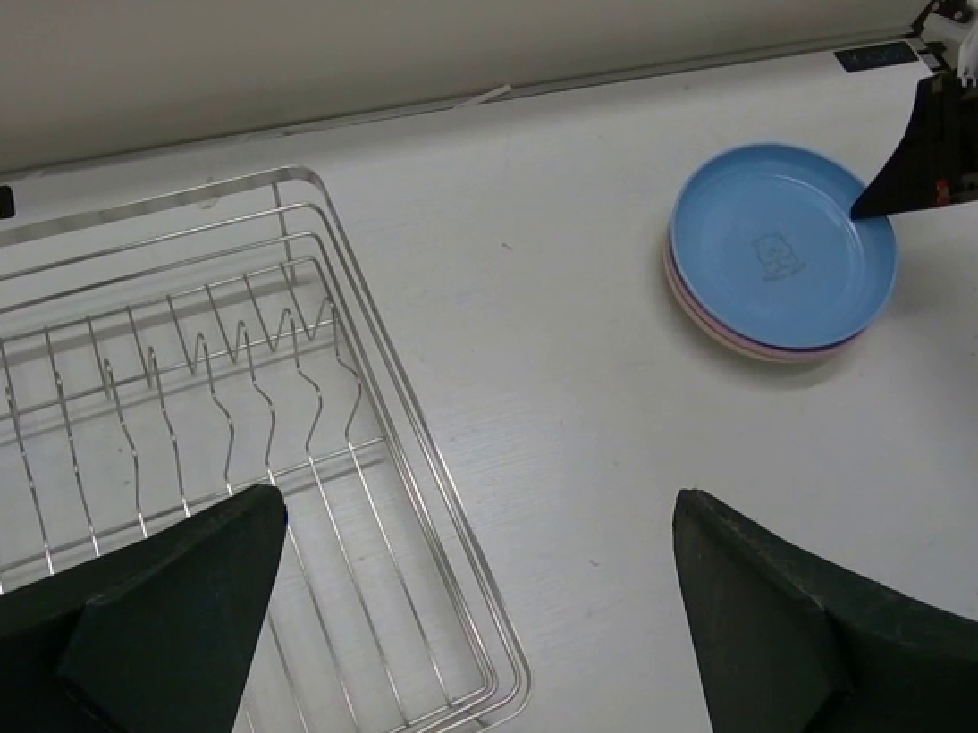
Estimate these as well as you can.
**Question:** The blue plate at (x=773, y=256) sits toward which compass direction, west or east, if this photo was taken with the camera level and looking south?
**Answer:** west

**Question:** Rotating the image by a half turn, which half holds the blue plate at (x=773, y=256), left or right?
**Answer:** left

